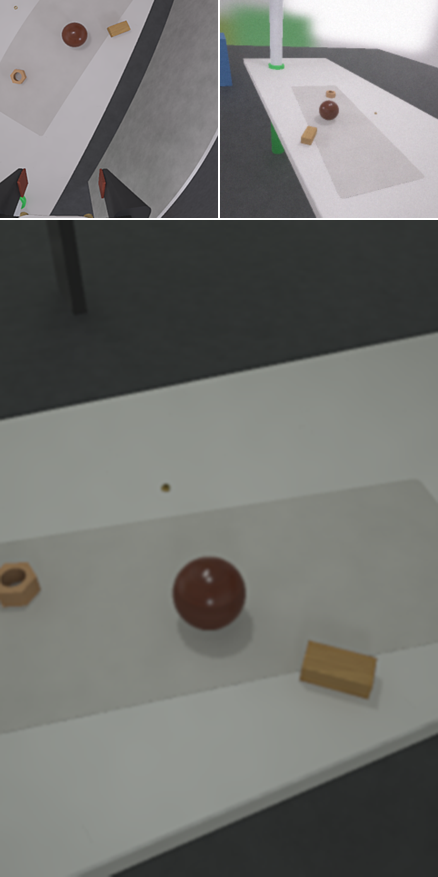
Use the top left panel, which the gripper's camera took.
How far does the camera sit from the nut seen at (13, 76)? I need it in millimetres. 401 millimetres.
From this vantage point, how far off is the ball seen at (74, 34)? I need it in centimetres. That's 36.8 centimetres.
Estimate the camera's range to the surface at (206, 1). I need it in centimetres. I'd say 70.8 centimetres.
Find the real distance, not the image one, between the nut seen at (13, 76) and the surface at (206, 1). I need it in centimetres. Approximately 100.9 centimetres.
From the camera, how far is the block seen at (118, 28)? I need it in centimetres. About 43.1 centimetres from the camera.
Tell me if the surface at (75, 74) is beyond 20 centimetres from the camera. Yes.
